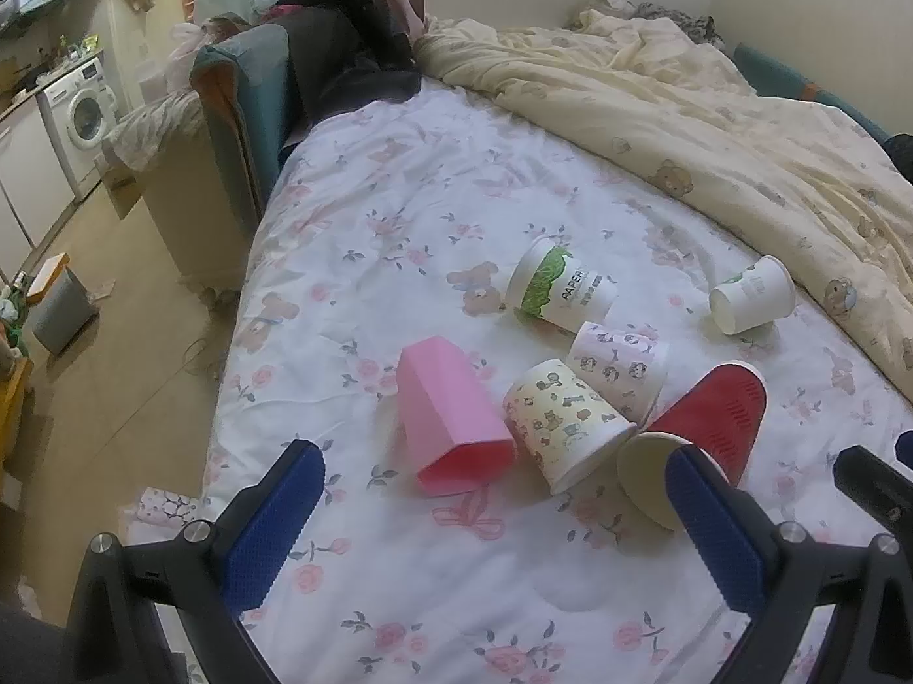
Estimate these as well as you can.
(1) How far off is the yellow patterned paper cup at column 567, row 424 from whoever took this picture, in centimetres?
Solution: 23.3
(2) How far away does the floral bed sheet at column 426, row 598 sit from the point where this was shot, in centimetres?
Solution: 20.1
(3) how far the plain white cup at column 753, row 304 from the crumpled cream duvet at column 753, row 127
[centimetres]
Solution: 62.2
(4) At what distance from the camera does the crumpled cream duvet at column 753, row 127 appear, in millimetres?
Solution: 672
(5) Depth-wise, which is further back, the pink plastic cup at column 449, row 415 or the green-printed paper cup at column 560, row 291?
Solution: green-printed paper cup
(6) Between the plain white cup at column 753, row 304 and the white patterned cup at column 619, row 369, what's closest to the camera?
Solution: white patterned cup
